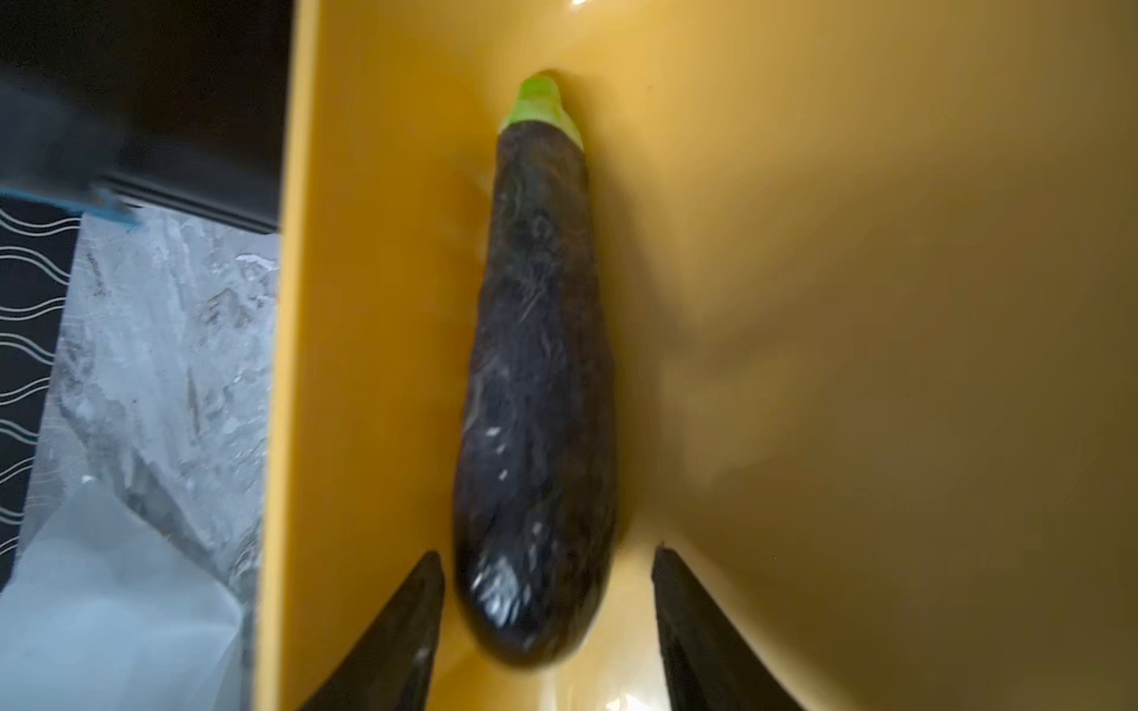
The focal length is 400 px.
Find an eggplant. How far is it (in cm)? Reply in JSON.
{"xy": [535, 477], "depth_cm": 8.5}
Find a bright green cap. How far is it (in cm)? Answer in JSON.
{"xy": [539, 95], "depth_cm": 11.2}
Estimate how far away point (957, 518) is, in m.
0.08
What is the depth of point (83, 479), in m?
0.29
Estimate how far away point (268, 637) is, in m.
0.07
